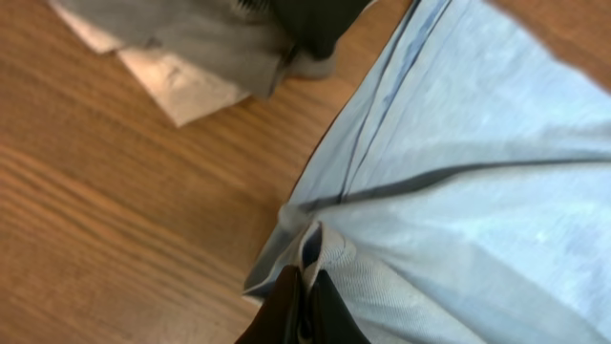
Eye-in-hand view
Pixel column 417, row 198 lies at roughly 18 cm from the camera.
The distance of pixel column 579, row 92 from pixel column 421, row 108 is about 10 cm.
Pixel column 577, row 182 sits 18 cm from the camera.
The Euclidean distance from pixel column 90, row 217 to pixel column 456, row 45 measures 23 cm.
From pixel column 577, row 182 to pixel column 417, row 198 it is 10 cm.
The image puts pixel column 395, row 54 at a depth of 18 cm.
